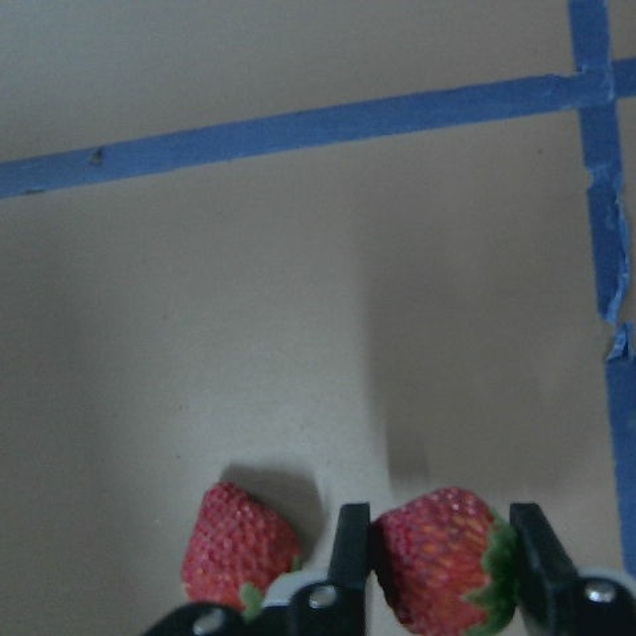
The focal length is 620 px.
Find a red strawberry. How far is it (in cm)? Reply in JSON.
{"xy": [243, 543], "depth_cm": 15.9}
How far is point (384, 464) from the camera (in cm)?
17.6
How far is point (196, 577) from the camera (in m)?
0.158
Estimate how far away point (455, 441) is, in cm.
17.4
